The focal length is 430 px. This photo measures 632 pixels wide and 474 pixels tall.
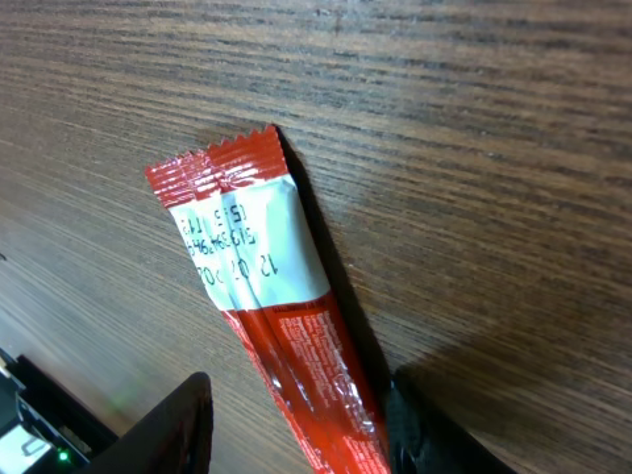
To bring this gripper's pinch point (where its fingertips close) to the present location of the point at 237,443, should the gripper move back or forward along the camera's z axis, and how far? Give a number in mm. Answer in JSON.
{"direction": "forward", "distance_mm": 88}

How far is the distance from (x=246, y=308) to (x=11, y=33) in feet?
0.312

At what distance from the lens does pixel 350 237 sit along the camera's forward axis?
78 millimetres

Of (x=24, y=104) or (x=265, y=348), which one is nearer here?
(x=265, y=348)

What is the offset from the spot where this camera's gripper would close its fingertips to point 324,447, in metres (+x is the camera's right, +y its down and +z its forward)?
(0.005, 0.016, 0.007)

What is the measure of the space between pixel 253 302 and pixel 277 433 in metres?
0.085

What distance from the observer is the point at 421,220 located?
0.223 ft

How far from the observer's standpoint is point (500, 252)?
0.063 meters

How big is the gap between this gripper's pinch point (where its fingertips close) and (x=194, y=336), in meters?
0.064

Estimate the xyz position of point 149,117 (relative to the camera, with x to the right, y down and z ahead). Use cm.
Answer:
(-3.7, -2.6, 9.3)

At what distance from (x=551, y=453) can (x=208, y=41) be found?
0.096m

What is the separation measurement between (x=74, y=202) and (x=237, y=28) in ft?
0.343

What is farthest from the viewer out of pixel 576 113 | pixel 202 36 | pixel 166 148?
pixel 166 148

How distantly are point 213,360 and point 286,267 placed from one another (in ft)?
0.272

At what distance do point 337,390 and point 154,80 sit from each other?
2.95 inches

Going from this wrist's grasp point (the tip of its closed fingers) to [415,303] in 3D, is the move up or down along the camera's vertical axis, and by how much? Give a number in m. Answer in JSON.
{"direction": "up", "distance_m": 0.023}

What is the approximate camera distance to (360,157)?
6.8 centimetres

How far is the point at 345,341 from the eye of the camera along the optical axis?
0.087m

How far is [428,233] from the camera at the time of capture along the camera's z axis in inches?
2.70

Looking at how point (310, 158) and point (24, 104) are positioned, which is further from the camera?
point (24, 104)

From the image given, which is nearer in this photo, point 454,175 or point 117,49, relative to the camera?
point 454,175

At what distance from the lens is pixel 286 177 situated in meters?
0.075

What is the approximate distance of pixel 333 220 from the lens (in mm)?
78

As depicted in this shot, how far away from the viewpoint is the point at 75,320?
22.9cm

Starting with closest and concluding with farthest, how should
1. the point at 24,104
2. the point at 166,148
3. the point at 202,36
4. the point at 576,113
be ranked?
the point at 576,113, the point at 202,36, the point at 166,148, the point at 24,104

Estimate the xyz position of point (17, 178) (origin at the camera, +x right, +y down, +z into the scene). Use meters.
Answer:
(-0.116, -0.023, 0.161)

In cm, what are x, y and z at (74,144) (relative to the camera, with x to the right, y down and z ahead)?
(-7.0, -2.7, 12.0)
